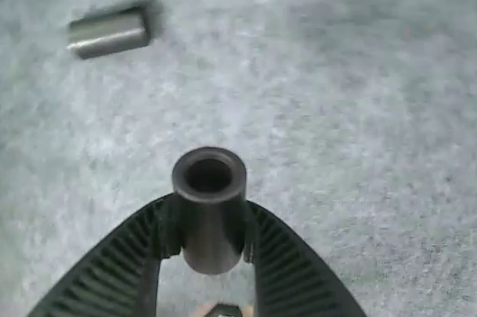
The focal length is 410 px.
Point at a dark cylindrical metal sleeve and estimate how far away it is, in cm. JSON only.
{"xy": [121, 31], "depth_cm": 18.2}
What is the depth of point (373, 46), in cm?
19.8
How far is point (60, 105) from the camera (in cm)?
21.1
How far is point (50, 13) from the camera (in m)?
0.195
